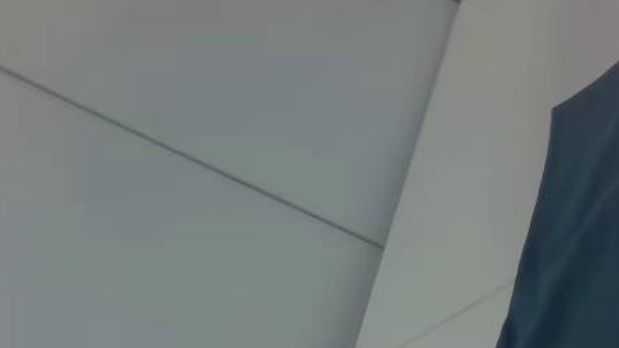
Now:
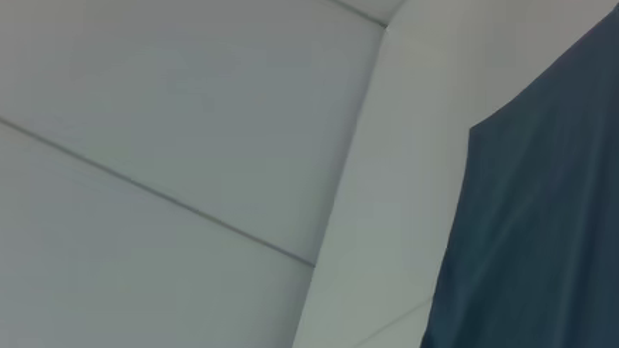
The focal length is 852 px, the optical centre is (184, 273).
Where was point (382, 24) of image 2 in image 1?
[456, 0]
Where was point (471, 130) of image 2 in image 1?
[554, 110]
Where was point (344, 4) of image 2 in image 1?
out of view
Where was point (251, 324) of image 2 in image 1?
[318, 307]
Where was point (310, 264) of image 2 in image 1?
[379, 246]
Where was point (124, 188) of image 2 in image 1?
[191, 169]
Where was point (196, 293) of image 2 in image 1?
[263, 275]
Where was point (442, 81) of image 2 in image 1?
[521, 58]
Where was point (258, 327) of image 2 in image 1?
[326, 310]
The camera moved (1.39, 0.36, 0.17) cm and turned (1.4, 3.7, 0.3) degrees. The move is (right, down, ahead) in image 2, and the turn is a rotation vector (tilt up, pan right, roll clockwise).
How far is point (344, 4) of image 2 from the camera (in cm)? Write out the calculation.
In image 1: out of view, so can't triangulate
Depth: about 124.7 cm
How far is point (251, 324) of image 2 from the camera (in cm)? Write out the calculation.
In image 1: (318, 307)
Lens distortion: small
Without the rotation = (318, 307) rotated by (-1.4, -3.7, -0.3) degrees = (262, 327)
Shift in x = 262 - 251 = 11 px
Pixels from centre = 262 - 184 = 78 px
Depth = (focal length * move right - pixels from centre * move ahead) / shift = (852 * 1.39 - 78 * 0.17) / 11 = (1184.28 - 13.26) / 11 = 1171.02 / 11 = 106.5 cm
